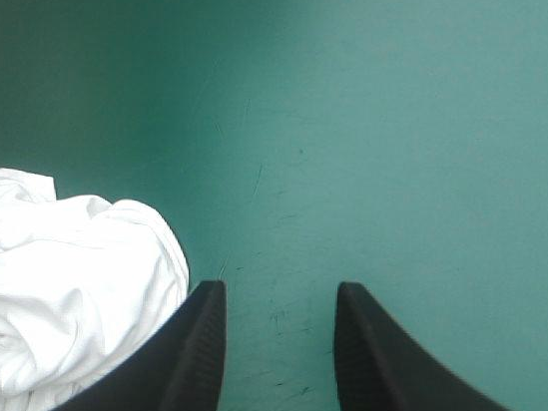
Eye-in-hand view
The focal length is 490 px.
[request] Find the depth of the spot at pixel column 286, row 86. Use a full sentence.
[reply] The depth of the spot at pixel column 286, row 86 is 418 mm.
[request] How far back from the lens is the spot at pixel column 404, row 362? Use a full sentence.
[reply] From the viewpoint of this photo, the spot at pixel column 404, row 362 is 84 mm away.
[request] Along the viewing direction, how far away is the spot at pixel column 276, row 382? Use a full sentence.
[reply] The spot at pixel column 276, row 382 is at a depth of 368 mm.
[request] Depth to the spot at pixel column 281, row 333, please. Use a full sentence.
[reply] Seen from the camera, the spot at pixel column 281, row 333 lies at a depth of 374 mm.
